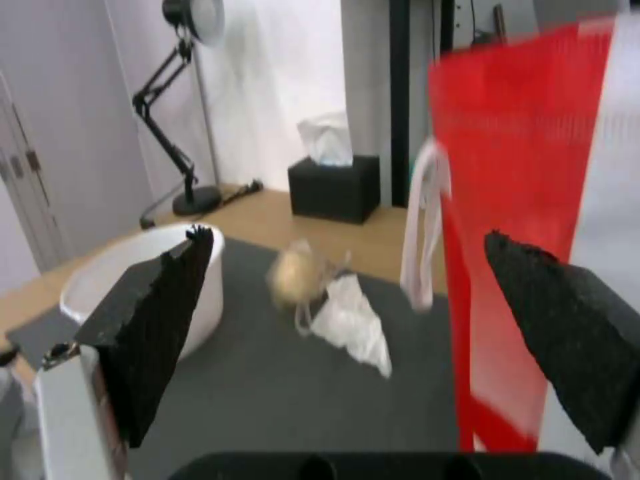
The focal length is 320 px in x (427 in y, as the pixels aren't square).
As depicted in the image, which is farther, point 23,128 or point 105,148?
point 105,148

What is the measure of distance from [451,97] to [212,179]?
109.2 cm

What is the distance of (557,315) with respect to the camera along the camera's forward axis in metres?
0.09

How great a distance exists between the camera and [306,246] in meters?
0.54

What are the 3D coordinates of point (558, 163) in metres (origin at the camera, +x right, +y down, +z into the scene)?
(0.091, -0.022, 0.124)

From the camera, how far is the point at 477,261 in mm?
174

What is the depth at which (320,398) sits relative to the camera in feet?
1.27

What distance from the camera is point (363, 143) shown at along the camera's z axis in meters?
0.91

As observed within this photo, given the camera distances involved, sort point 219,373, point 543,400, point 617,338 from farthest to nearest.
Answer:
point 219,373, point 543,400, point 617,338

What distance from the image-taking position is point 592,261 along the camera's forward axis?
120 mm

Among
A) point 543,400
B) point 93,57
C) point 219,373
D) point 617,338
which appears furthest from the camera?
point 93,57

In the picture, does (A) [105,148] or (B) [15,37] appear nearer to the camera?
(B) [15,37]

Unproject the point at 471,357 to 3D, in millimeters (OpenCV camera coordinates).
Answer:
(85, 51, 183)

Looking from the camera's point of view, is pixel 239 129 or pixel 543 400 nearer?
pixel 543 400

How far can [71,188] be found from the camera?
1.05 meters

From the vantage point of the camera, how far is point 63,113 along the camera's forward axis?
3.388 ft

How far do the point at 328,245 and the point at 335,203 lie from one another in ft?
0.36

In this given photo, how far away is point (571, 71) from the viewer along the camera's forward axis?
11.6 cm

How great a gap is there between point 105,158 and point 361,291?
3.611ft

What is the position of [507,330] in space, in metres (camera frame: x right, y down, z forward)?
(0.090, 0.033, 0.156)

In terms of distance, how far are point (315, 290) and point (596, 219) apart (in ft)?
1.38

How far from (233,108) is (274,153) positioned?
18.7cm

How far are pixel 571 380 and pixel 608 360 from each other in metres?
0.01
